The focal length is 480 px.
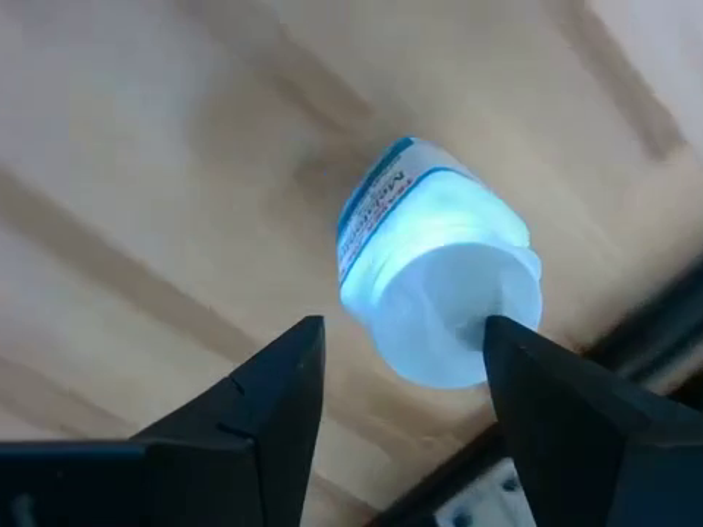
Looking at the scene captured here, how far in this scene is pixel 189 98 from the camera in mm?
154

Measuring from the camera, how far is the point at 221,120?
0.514 ft

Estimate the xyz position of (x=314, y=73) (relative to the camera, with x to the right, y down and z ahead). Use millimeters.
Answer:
(-12, -60, 152)

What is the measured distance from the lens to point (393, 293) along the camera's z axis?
10.6cm

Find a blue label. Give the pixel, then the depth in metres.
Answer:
(382, 201), 0.126 metres

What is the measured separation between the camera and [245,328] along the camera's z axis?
18.7 cm

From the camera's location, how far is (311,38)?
14.8 centimetres

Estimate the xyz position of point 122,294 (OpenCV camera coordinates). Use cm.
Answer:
(-8.4, 1.2, 18.1)

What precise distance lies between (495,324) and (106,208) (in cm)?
13.7

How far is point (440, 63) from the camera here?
0.15 meters

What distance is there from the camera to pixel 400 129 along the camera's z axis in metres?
0.16

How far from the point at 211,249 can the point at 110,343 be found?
58mm

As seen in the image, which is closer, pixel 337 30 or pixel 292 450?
pixel 292 450

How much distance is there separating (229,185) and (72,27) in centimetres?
6.3

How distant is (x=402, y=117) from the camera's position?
0.517ft

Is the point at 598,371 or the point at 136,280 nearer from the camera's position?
the point at 598,371

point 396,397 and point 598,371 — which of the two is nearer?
point 598,371

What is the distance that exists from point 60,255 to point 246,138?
0.08m
